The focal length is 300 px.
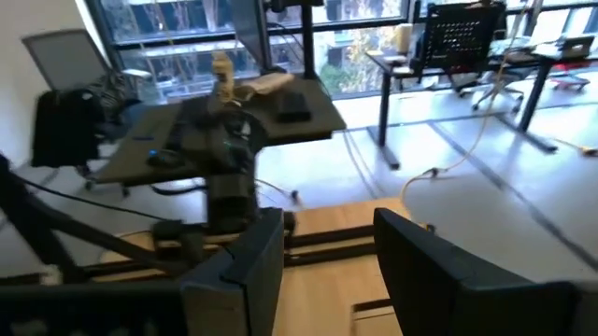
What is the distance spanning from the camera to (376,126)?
10.578 ft

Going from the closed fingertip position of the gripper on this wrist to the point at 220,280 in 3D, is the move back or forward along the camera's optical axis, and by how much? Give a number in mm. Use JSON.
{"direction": "back", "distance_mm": 50}

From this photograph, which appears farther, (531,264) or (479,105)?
(479,105)

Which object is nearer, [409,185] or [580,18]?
[409,185]

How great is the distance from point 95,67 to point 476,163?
3.190 meters

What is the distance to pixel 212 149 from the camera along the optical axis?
0.400 metres

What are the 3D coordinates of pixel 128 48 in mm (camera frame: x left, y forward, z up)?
(1920, 3243, 1308)

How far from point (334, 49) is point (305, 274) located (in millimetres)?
3357

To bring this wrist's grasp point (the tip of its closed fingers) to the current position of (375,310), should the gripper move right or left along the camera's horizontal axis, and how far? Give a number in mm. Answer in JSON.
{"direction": "right", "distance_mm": 88}

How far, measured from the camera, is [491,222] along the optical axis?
1960 millimetres

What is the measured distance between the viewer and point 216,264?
2.60 inches

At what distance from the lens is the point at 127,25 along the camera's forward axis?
10.291 ft

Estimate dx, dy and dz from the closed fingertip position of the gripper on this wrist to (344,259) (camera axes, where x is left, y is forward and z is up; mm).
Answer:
(-78, 573, -188)

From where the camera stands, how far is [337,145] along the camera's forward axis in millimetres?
2943

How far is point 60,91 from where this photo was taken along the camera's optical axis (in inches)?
78.74

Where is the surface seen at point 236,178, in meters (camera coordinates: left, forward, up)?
(0.091, 0.402, -0.014)

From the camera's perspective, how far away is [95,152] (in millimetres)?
2098

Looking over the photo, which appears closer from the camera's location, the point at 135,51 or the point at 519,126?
the point at 519,126

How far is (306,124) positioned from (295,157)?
1844 millimetres

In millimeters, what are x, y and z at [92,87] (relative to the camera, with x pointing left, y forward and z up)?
(1552, 2171, 591)

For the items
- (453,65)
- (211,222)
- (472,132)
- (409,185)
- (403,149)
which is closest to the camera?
(211,222)

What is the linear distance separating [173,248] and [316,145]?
103.85 inches

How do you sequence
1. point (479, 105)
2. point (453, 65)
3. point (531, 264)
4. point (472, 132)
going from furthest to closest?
point (479, 105) > point (472, 132) > point (453, 65) > point (531, 264)

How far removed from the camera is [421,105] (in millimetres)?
3609

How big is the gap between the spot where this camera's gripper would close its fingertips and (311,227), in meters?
0.679

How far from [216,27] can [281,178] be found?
6.371 feet

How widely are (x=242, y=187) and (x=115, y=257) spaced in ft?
1.676
